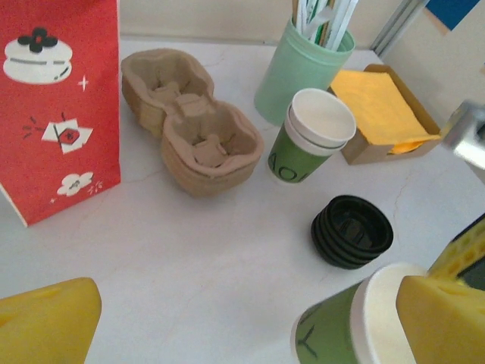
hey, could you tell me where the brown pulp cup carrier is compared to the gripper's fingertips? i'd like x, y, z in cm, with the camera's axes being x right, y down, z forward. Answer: [-4.0, -7.9, 29.3]
